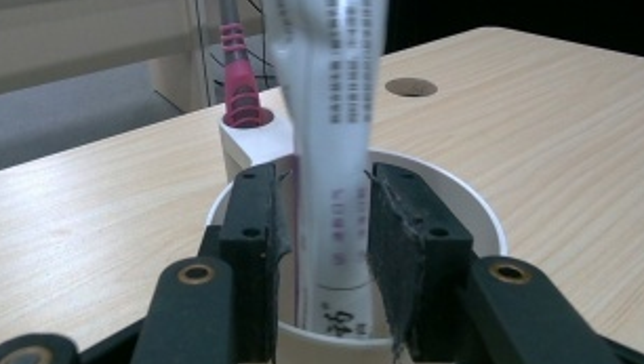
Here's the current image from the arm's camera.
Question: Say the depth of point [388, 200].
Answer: 9.0 cm.

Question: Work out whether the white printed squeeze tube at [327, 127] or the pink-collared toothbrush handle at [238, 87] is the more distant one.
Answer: The pink-collared toothbrush handle.

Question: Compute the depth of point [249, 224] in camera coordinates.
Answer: 7.9 cm.

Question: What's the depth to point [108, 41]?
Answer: 134.7 cm.

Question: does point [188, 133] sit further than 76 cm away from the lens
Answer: Nope.

